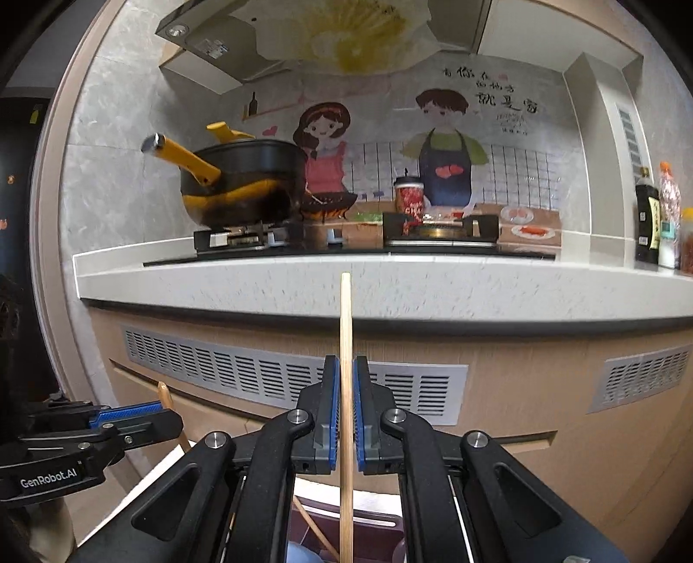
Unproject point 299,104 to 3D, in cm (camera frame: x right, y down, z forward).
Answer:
(-15.7, -65.2, 74.4)

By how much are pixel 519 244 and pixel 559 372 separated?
585 millimetres

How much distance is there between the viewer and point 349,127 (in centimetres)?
72.9

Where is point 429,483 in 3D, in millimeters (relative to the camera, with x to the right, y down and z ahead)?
(21, 46, 51)

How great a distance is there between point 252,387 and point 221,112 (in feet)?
3.496

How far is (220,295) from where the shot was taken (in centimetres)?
26.8

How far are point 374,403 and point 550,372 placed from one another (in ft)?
0.840

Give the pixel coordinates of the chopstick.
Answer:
(346, 389)

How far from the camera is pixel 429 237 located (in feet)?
1.502

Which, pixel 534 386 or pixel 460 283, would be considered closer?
pixel 460 283

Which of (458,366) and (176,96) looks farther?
(176,96)

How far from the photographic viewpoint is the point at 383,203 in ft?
2.515

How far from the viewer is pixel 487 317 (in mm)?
204

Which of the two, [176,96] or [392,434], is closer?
[392,434]

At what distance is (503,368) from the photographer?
0.234 m

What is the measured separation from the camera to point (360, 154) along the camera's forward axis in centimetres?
74.5

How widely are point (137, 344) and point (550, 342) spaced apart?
628 mm

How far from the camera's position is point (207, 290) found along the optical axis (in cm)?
27.2
